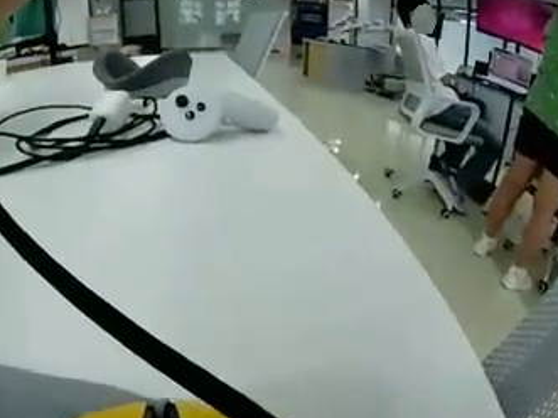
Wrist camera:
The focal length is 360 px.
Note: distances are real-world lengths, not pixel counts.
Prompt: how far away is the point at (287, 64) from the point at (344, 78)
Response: 1.06 meters

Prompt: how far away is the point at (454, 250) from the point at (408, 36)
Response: 1.26 meters

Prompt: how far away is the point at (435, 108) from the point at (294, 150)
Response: 1.99 meters

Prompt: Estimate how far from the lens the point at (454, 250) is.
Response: 1.88 meters

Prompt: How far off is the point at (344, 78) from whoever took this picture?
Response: 5.72 meters

